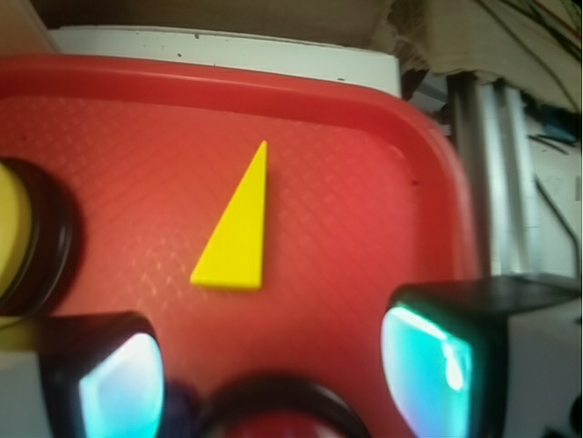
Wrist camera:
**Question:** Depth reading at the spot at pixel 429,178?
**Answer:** 0.158 meters

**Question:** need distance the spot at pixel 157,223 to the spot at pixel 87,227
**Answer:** 0.034 meters

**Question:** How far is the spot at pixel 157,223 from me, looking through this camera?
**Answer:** 0.146 meters

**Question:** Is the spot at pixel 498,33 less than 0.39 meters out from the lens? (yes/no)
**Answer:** Yes

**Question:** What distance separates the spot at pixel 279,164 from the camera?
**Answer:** 0.159 meters

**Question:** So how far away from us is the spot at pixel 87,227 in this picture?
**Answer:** 0.142 meters

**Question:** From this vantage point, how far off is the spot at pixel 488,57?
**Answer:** 0.164 meters

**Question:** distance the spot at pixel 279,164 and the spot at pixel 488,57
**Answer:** 0.140 meters

